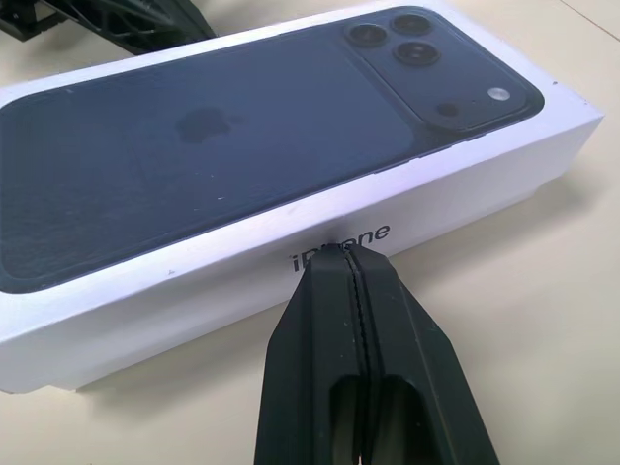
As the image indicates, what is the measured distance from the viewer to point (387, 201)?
9.3cm

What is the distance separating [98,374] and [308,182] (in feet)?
0.243

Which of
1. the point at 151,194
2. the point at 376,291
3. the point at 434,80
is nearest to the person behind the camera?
the point at 376,291

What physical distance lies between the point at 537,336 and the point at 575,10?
0.608ft

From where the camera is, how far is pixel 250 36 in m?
0.139

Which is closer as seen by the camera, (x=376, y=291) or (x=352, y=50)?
(x=376, y=291)

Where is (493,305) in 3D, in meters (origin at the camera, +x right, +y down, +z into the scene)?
(0.059, 0.023, 0.124)

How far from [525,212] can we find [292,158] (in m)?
0.092

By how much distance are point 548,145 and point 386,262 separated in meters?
0.065

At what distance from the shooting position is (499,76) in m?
0.122

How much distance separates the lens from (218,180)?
0.095 meters

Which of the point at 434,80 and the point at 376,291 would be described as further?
the point at 434,80

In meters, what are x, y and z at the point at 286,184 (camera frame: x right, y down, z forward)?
(-0.006, -0.012, 0.094)

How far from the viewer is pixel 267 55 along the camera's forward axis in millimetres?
130

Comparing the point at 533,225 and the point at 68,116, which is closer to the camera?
the point at 68,116

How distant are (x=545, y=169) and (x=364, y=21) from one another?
0.081 metres

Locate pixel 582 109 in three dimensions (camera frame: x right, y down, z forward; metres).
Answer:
(0.078, -0.035, 0.111)

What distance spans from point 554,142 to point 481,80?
0.029m

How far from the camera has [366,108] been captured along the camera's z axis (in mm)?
111

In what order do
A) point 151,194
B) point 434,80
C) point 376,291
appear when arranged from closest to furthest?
point 376,291 < point 151,194 < point 434,80

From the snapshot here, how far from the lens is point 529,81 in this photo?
4.72 inches

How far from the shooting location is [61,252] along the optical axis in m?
0.084

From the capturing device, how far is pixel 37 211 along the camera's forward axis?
0.296 feet
